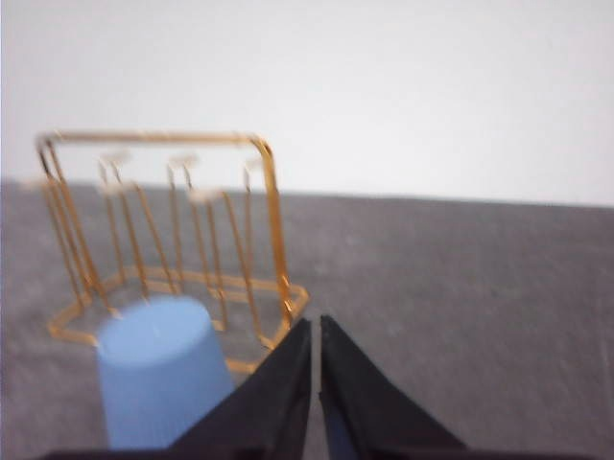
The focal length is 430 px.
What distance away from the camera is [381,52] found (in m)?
0.655

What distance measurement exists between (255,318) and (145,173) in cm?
57.6

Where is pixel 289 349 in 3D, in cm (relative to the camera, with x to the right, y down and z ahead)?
(-0.6, 2.8, 10.2)

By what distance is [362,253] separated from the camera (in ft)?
1.784

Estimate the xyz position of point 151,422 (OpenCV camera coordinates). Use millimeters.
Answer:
(-80, 94, 212)

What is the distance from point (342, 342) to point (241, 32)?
2.274 feet

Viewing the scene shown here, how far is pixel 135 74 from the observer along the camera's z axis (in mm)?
767

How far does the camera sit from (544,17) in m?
0.584

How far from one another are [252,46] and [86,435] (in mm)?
594

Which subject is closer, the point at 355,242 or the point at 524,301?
the point at 524,301

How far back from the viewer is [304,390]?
97 millimetres

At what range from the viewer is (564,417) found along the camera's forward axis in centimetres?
29.5

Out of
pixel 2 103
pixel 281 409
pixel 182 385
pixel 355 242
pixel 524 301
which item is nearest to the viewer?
pixel 281 409

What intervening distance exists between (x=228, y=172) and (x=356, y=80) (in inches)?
11.87

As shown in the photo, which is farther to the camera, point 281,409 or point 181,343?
point 181,343

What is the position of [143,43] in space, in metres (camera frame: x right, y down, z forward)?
(-0.292, -0.315, 0.741)

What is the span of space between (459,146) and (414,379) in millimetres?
448

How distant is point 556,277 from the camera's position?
0.466m

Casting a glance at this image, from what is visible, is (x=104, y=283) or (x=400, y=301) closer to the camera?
(x=400, y=301)

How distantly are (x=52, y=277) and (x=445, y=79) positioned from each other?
1.953ft

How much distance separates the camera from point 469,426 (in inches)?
11.52

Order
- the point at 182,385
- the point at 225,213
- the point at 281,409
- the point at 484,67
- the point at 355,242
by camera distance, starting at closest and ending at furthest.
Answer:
the point at 281,409
the point at 182,385
the point at 355,242
the point at 484,67
the point at 225,213

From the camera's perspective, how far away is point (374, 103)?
27.13 inches
